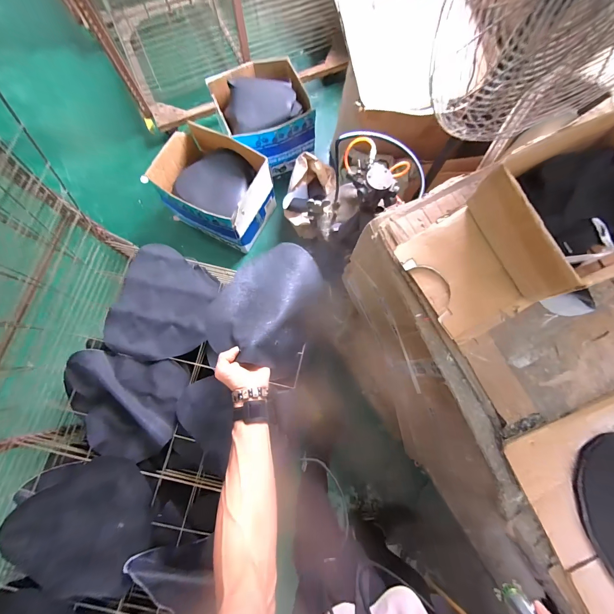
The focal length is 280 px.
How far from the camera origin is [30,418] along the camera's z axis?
74.9 centimetres

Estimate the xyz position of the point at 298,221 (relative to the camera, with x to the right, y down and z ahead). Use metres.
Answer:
(-0.041, -0.434, 1.401)

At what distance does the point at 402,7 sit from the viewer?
125.6 centimetres

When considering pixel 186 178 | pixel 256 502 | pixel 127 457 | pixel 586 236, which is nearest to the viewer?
pixel 256 502

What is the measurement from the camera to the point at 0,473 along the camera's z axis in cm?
72.1

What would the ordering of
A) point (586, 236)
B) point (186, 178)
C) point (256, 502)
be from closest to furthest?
1. point (256, 502)
2. point (586, 236)
3. point (186, 178)

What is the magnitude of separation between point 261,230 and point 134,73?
4.617 ft

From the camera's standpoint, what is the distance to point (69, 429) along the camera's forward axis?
823mm

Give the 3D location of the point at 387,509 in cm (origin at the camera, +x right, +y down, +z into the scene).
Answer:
(36.3, 91.3, 125.0)

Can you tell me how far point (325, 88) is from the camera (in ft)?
6.206

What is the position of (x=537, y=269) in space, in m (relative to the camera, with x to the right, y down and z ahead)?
(0.451, -0.073, 0.542)

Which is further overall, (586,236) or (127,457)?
(127,457)

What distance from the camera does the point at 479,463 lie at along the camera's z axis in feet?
2.033

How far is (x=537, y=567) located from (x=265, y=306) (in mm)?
780

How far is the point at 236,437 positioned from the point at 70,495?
653 millimetres

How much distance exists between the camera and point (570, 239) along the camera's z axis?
57.5 cm

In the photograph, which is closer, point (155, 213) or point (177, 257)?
point (177, 257)

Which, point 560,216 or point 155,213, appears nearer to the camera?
point 560,216

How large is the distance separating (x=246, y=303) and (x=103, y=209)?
157.3cm

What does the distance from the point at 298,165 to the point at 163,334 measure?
100.1cm

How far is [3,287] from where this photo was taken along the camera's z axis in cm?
61.0

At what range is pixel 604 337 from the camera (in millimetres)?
605

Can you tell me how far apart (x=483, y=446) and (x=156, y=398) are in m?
0.826
